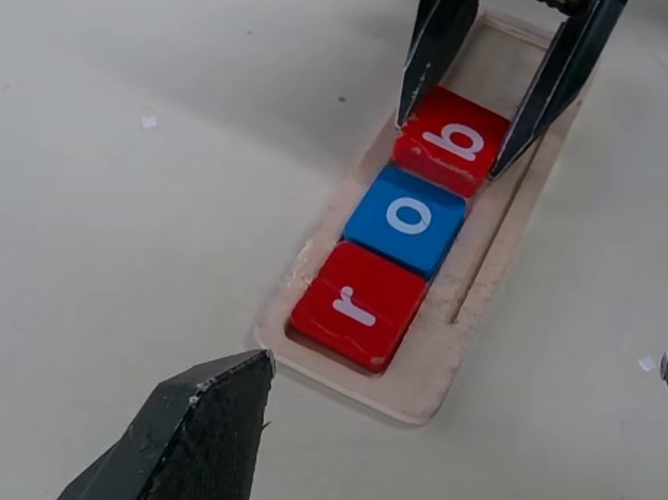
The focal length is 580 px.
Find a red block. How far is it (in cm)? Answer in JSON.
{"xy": [448, 145], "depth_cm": 18.3}
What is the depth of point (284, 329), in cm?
16.9
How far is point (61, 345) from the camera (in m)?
0.164
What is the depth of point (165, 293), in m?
0.175
